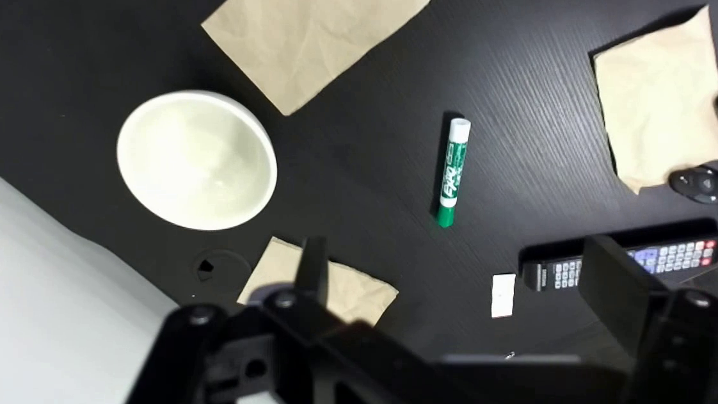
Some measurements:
> Less than 0.4 meters between the lens and the surface at (356, 195)?
no
> What's the distance to the surface at (81, 202) from the camera position? Answer in metres. A rough figure will do. Digits only.
0.48
> Please tell me the depth of the surface at (146, 227) as seen from the camera. Answer in metres. A rough figure will do. Digits only.
0.50
> Now find how far the surface at (452, 16) is from the white slip @ (502, 294). Answer in metres. A rough figure will do. Digits only.
0.34
> I'd like the distance from the camera to the white slip @ (502, 294). Answer in metres. A rough figure will do. Digits only.
0.58
> Work out how far the surface at (308, 154) is from the camera's viewpoint. Answer in metres. A rough figure will do. Digits only.
0.46
